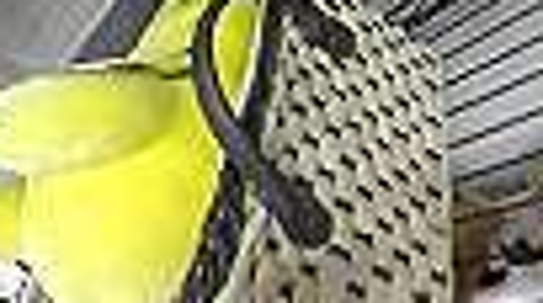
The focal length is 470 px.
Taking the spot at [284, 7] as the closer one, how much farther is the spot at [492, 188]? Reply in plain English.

The spot at [492, 188] is farther by 44.7 cm.

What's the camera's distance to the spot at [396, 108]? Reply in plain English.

That's 32.3 cm.

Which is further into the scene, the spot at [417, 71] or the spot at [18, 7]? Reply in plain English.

the spot at [18, 7]

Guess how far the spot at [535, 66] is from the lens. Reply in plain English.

Roughly 59.6 cm from the viewpoint.

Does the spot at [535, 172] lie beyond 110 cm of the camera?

No

